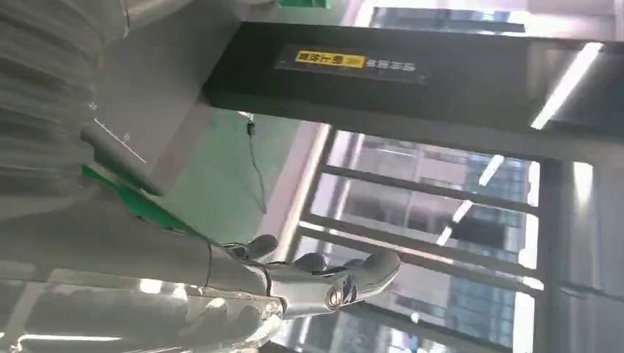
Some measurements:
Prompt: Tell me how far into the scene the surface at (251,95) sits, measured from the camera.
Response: Roughly 41.5 centimetres from the viewpoint.

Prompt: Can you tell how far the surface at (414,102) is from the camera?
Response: The camera is 36.0 centimetres from the surface at (414,102).

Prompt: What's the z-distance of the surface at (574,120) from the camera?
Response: Roughly 31.7 centimetres from the viewpoint.

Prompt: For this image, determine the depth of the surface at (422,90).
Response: Around 36.5 centimetres.

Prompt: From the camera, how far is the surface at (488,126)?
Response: Around 33.1 centimetres.

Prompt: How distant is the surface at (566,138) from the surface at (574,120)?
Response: Close to 2.2 centimetres.

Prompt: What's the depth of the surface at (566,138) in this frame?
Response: That's 31.3 centimetres.

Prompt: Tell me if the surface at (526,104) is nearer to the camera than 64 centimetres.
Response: yes

